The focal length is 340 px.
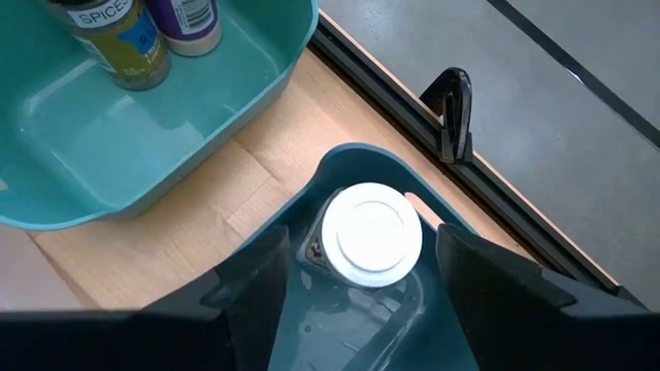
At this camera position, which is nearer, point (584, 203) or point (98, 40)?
point (98, 40)

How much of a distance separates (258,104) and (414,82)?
46.29 inches

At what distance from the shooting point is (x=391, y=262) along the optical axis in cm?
14.1

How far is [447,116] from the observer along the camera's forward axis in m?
0.261

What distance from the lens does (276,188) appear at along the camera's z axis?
0.254 m

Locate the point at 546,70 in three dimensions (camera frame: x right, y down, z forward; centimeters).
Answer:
(91.1, -48.1, 138.5)

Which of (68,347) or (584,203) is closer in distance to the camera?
(68,347)

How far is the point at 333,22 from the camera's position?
0.278 m

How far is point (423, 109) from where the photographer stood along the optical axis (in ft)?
0.872

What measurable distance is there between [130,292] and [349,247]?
170 mm

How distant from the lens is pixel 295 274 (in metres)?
0.239

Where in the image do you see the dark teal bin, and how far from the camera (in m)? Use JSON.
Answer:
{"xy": [299, 196], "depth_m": 0.200}

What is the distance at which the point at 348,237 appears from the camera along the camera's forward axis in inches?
5.56

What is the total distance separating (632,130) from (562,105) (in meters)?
0.325

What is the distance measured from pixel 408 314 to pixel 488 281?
0.183 metres

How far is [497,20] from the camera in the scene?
141.1cm

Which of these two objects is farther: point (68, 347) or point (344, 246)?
point (344, 246)

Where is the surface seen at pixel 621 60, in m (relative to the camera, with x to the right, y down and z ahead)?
(1.292, -0.553, 1.461)

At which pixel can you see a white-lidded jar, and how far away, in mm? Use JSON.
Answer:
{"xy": [372, 232], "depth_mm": 143}
